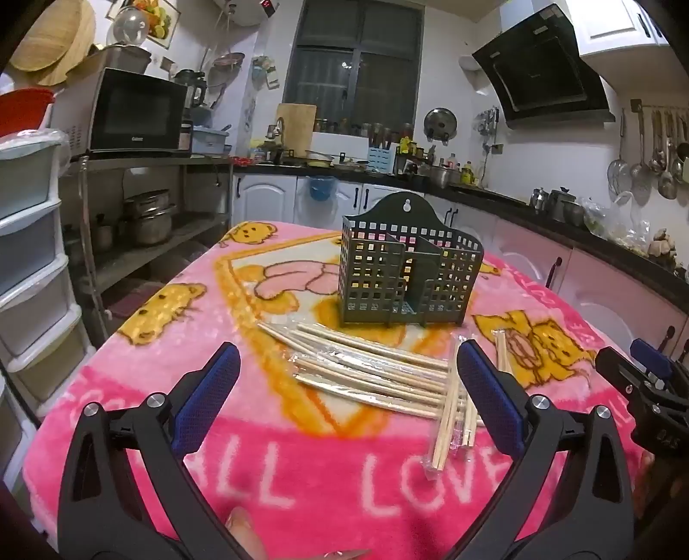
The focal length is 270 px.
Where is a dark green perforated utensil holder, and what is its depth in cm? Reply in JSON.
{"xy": [403, 267], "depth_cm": 31.9}
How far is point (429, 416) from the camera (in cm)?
19.3
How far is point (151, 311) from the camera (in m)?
0.274
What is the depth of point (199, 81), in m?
0.854
